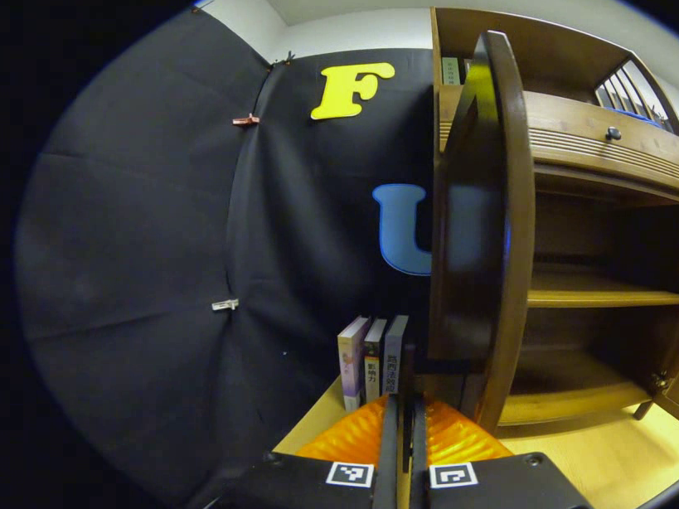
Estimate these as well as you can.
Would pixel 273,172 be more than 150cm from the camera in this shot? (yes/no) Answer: no
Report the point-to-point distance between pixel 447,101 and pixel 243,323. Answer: 94.2cm
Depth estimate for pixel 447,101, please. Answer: 32.2cm
